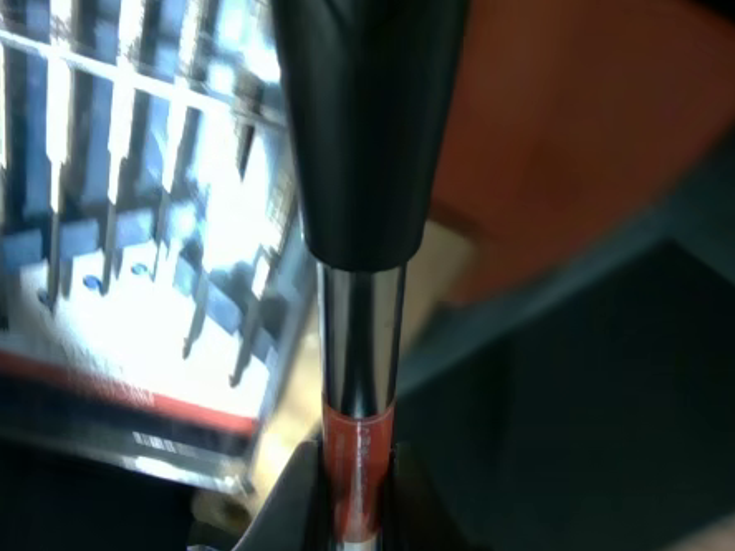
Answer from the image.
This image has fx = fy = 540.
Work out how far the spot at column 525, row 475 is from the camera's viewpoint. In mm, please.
The spot at column 525, row 475 has a depth from the camera of 139 mm.

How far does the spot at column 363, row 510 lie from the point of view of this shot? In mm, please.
The range from the camera to the spot at column 363, row 510 is 85 mm.

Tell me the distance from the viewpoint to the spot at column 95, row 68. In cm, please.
In camera coordinates, the spot at column 95, row 68 has a depth of 8.5 cm.

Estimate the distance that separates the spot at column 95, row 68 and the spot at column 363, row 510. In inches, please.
The straight-line distance between the spot at column 95, row 68 and the spot at column 363, row 510 is 3.2 in.

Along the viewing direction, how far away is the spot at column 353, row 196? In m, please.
The spot at column 353, row 196 sits 0.059 m from the camera.

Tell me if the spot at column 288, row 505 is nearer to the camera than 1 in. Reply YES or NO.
NO

